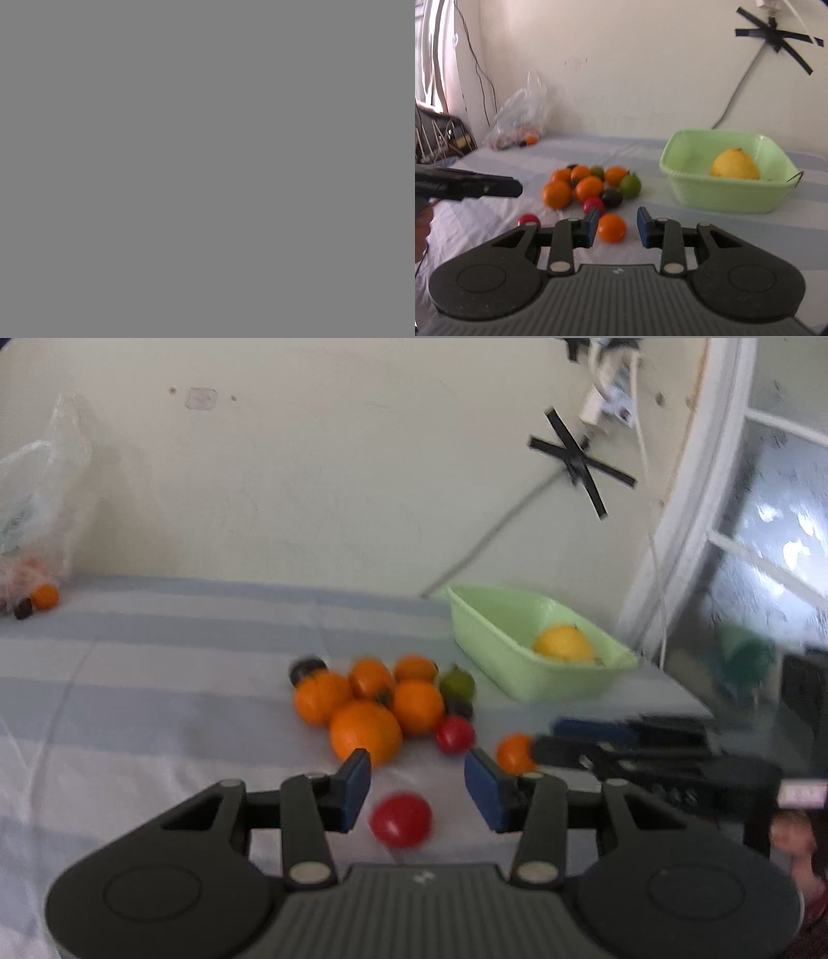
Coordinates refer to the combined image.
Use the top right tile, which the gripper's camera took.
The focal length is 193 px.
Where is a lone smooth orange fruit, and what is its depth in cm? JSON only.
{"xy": [612, 228], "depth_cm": 17.6}
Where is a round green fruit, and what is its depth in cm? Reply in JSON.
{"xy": [630, 184], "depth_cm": 24.0}
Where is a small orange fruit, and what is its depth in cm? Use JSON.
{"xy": [531, 140], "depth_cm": 55.2}
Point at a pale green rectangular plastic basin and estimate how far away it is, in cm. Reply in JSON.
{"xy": [724, 199], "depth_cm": 17.9}
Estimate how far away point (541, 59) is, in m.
0.52
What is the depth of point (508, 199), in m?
0.28
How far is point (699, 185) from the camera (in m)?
0.18
